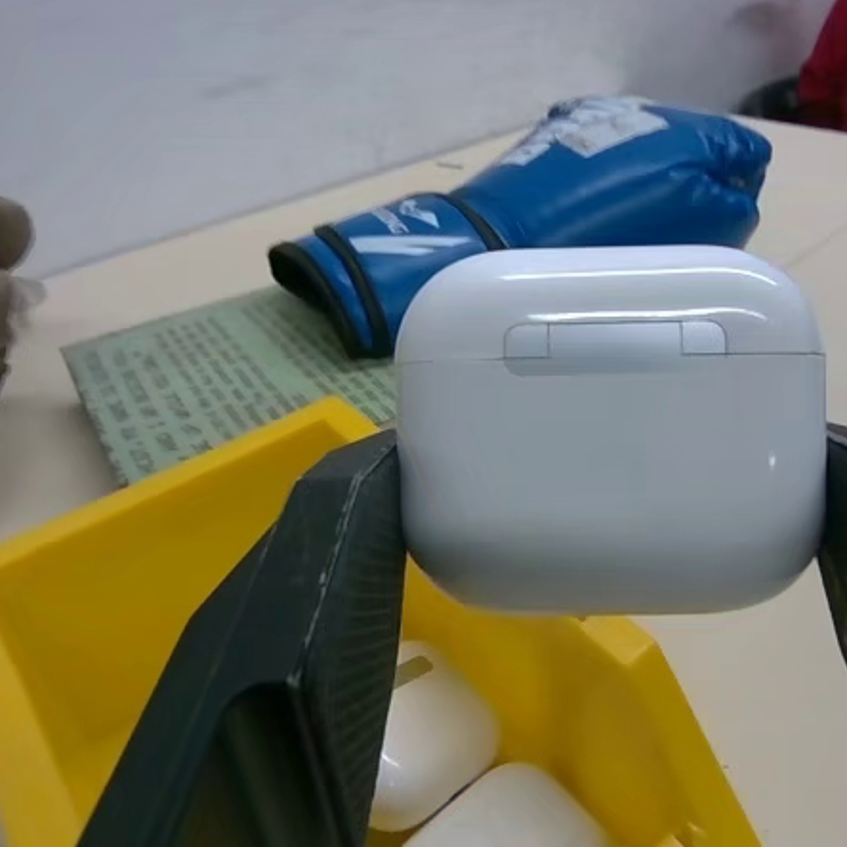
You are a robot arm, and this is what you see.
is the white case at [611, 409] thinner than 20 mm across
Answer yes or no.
no
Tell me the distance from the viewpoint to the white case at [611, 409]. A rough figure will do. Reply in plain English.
The camera's distance to the white case at [611, 409] comes out to 87 mm.
